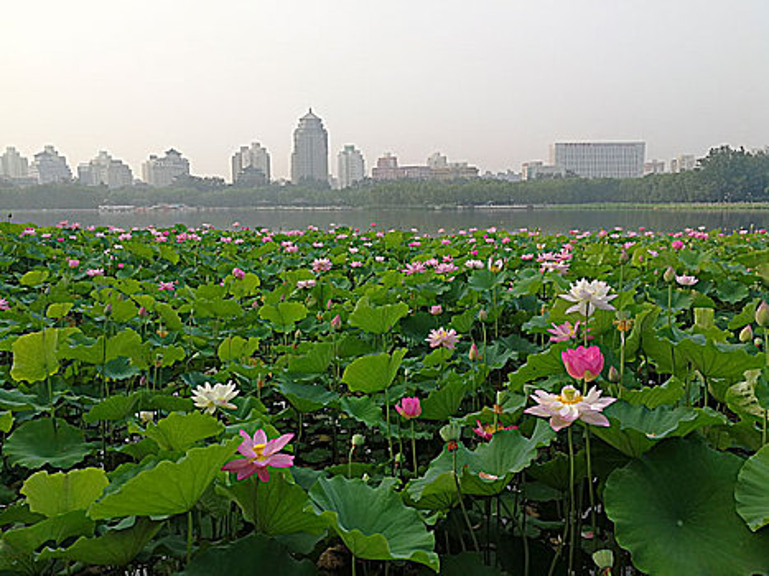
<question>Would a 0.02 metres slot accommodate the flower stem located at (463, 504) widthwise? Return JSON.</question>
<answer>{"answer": true}</answer>
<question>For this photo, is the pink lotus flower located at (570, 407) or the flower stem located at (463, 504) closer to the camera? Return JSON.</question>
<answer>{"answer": "pink lotus flower"}</answer>
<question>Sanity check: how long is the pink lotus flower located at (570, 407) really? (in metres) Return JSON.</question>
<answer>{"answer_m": 0.21}</answer>
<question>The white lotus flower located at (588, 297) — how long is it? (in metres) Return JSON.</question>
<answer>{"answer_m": 0.18}</answer>
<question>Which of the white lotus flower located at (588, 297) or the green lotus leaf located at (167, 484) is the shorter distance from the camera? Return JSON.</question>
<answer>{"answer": "green lotus leaf"}</answer>
